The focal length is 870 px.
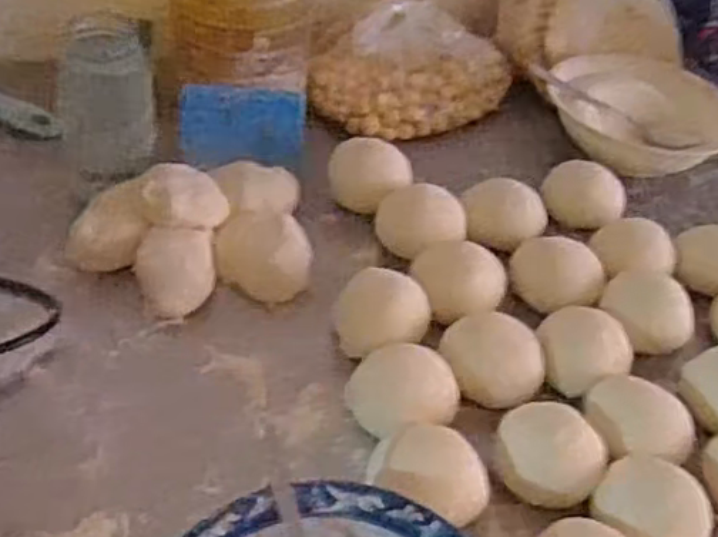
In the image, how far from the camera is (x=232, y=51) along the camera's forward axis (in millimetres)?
703

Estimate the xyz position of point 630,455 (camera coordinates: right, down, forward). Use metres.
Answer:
(0.155, 0.106, 0.494)

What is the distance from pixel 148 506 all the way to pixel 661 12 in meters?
0.658

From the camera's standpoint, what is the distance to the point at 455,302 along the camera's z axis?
23.43 inches

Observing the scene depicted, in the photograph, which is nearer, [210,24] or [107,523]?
[107,523]

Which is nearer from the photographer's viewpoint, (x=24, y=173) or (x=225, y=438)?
(x=225, y=438)

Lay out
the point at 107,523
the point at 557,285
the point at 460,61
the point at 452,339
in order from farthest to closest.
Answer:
the point at 460,61 > the point at 557,285 > the point at 452,339 > the point at 107,523

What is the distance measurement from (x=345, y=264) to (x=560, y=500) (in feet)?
0.794

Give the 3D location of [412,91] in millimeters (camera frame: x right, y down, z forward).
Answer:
(48, -160, 776)

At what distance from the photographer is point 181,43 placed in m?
0.717

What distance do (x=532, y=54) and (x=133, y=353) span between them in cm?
47.5

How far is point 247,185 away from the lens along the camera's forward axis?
652 mm

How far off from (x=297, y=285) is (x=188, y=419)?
12.4 cm

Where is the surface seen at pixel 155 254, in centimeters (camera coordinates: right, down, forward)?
(-13.7, -1.0, 58.6)

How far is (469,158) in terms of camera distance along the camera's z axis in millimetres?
747

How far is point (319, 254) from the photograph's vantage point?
0.659m

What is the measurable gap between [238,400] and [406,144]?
320 mm

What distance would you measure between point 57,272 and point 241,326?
135 millimetres

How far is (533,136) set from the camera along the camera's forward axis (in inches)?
30.11

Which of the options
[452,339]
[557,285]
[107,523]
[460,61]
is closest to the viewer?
[107,523]

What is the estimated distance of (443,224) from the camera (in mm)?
641

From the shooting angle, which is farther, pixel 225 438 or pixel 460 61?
pixel 460 61

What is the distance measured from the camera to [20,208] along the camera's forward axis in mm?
663
